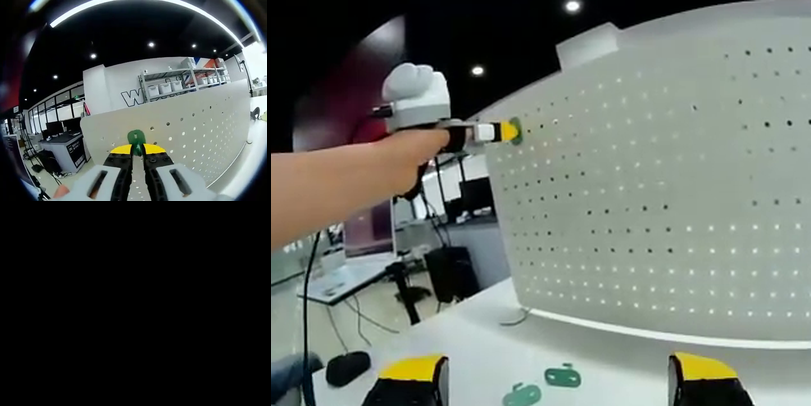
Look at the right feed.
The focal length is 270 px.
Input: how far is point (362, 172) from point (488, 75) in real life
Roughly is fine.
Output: Somewhere around 402 centimeters.
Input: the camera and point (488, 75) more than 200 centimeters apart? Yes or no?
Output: Yes
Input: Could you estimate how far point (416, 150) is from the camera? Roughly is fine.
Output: Estimated at 26 centimeters.
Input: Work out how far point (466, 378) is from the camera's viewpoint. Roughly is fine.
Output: 30 centimeters or so.
